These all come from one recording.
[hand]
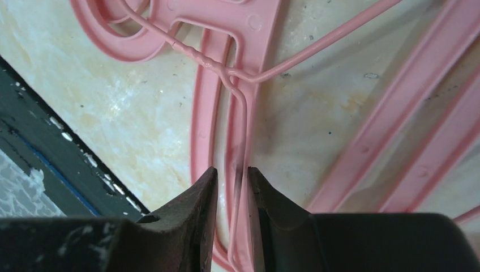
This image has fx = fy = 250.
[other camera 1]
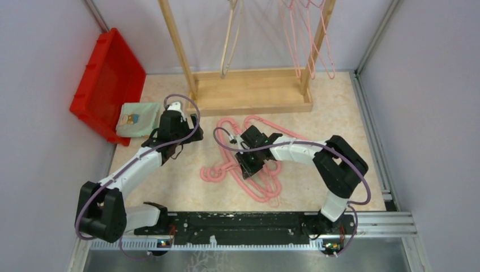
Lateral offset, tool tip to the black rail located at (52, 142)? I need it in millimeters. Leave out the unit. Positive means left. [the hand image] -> 187
